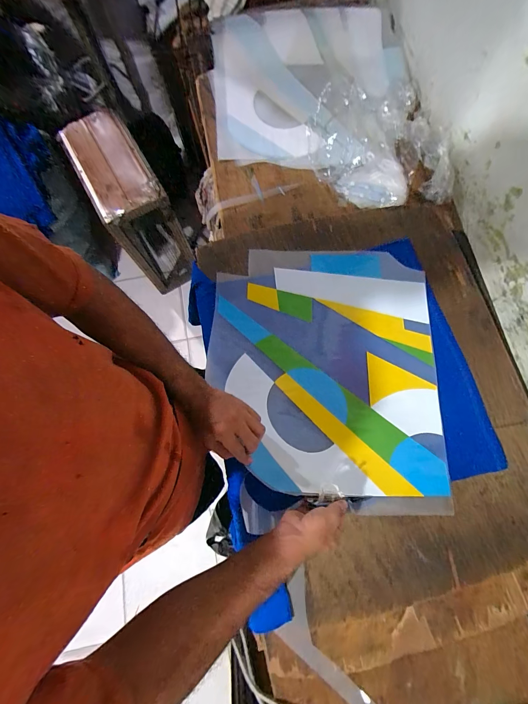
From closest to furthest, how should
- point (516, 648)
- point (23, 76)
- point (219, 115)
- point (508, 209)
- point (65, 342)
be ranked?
point (65, 342) → point (516, 648) → point (508, 209) → point (219, 115) → point (23, 76)

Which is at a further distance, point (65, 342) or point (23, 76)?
point (23, 76)

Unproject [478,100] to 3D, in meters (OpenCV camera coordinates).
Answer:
(0.482, -0.564, 0.644)

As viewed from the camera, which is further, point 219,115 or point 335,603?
point 219,115

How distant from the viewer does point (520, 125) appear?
563 millimetres

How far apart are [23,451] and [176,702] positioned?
0.296 meters

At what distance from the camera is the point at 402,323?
620 millimetres

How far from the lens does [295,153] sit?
765 millimetres

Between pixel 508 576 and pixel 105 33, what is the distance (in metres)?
2.359

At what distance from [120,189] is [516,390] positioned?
4.259 ft

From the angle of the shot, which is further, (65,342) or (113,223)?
(113,223)

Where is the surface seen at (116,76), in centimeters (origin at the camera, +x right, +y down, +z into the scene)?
(-79.4, -148.8, 154.8)

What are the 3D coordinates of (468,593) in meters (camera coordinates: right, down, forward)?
(0.352, 0.415, 0.492)

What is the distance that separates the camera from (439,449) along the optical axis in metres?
0.560

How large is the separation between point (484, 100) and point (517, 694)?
112.5 centimetres

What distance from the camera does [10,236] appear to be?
276mm

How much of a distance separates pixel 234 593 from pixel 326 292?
56.9cm

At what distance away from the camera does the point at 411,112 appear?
790mm

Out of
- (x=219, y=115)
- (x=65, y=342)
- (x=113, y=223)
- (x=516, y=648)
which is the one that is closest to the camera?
(x=65, y=342)

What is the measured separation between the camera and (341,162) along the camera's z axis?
694 mm

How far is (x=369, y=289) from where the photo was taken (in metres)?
0.654

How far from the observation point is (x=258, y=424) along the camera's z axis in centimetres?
44.6

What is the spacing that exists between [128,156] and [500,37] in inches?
42.26
